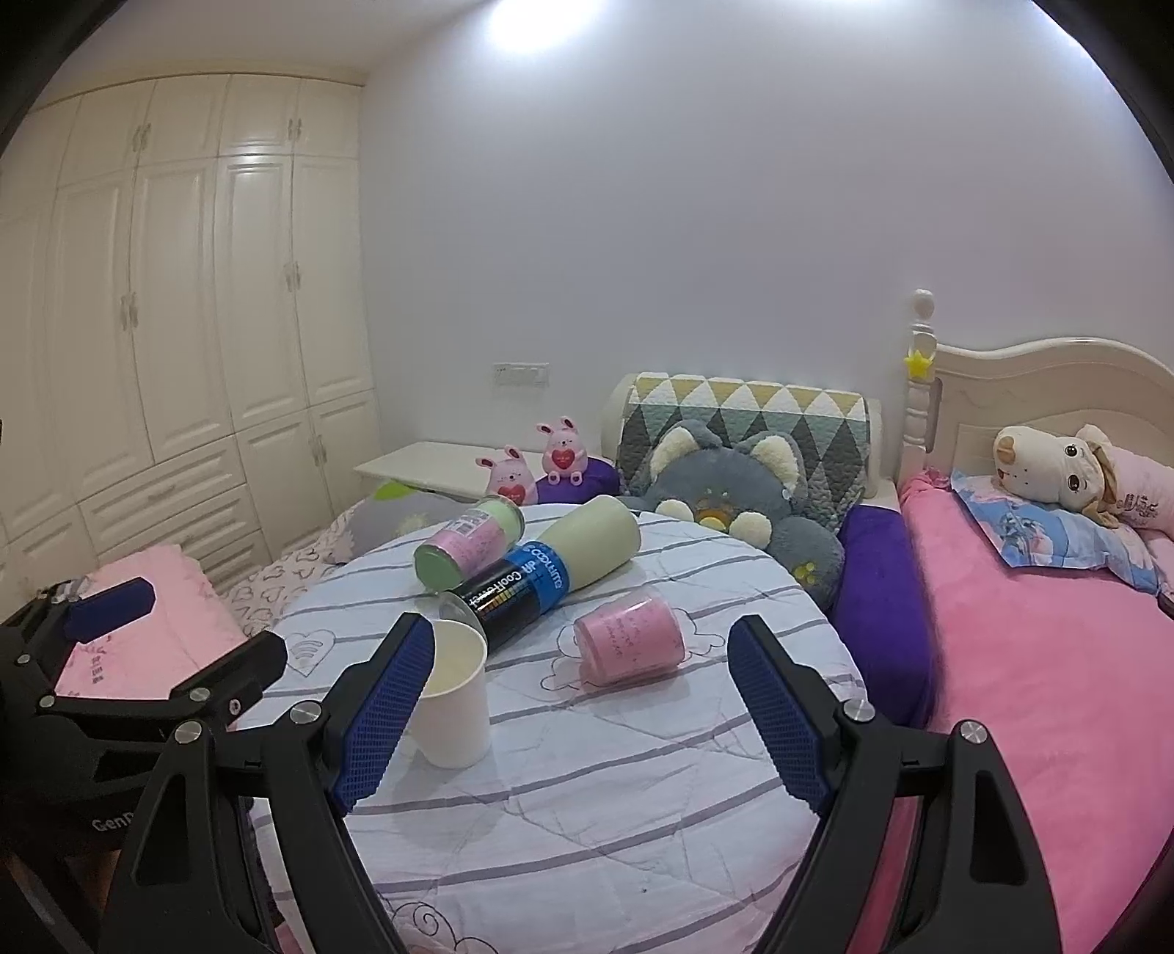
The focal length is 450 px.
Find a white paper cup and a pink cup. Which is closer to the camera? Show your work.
White paper cup: pixel (450, 717), depth ≈ 23.4 cm
Pink cup: pixel (629, 637), depth ≈ 31.5 cm
Depths: 23.4 < 31.5
Answer: white paper cup
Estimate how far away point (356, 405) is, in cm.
198.2
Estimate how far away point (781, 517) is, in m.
0.912
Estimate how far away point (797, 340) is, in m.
1.063
